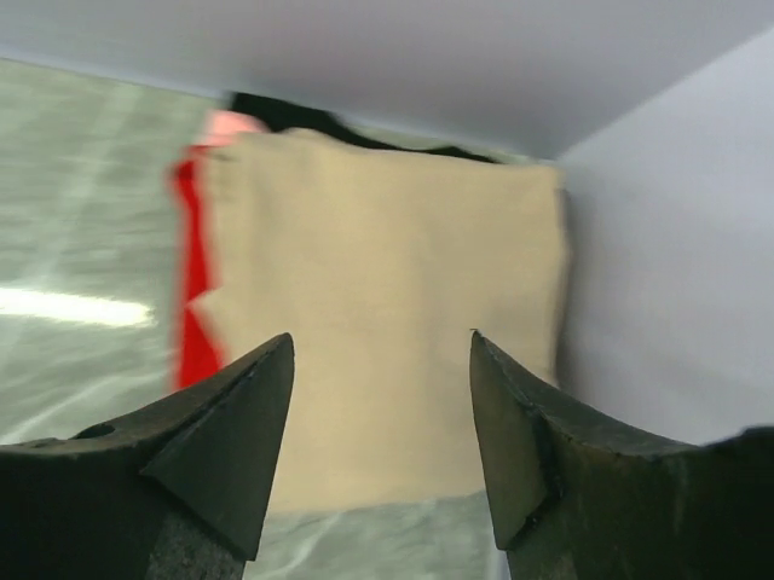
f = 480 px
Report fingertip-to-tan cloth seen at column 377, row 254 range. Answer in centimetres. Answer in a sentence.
I'd put it at 16.2 cm.

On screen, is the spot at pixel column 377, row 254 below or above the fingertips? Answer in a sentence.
In the 2D image, the spot at pixel column 377, row 254 is above the fingertips.

